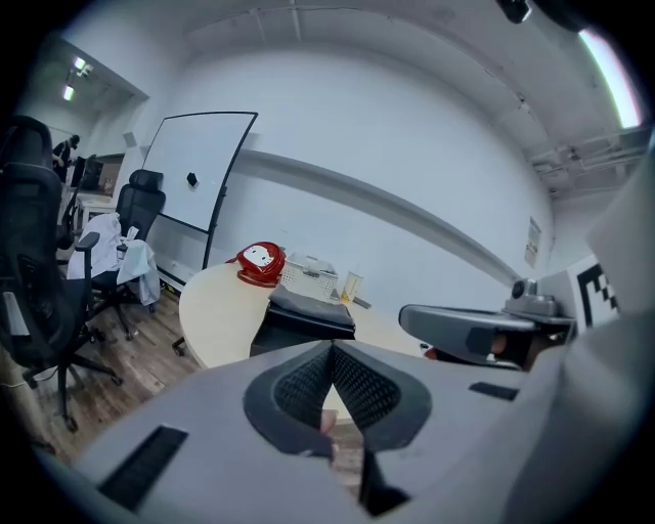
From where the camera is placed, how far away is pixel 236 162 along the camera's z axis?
1.045 metres

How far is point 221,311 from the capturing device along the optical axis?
37.1 cm

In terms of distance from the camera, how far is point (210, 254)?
115.1 cm

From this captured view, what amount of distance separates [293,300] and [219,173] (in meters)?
1.003

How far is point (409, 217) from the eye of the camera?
1091mm

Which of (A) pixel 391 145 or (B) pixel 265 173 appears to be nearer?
(A) pixel 391 145

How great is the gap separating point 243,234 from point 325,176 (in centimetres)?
78.3

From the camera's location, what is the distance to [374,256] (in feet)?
3.729

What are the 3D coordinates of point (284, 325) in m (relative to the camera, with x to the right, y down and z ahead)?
(-0.116, 0.168, 0.377)

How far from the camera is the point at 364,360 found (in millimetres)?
76

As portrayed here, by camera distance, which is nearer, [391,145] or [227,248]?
[391,145]

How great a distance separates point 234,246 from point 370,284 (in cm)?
113.0

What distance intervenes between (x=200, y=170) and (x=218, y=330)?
113.6 cm

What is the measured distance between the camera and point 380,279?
3.806 ft

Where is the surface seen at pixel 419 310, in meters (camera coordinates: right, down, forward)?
(0.075, 0.040, 0.114)

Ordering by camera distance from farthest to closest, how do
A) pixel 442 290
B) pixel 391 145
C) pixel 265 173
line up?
1. pixel 442 290
2. pixel 265 173
3. pixel 391 145

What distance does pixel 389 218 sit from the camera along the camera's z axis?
1.096 m

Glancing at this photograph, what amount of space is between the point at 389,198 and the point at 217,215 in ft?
3.875

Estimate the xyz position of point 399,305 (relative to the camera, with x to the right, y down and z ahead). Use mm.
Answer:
(587, 363, 1187)

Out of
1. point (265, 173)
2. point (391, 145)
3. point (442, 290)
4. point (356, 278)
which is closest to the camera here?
point (356, 278)

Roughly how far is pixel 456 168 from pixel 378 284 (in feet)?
3.805

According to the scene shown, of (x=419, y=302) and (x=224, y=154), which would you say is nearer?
(x=224, y=154)

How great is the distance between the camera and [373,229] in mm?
1110
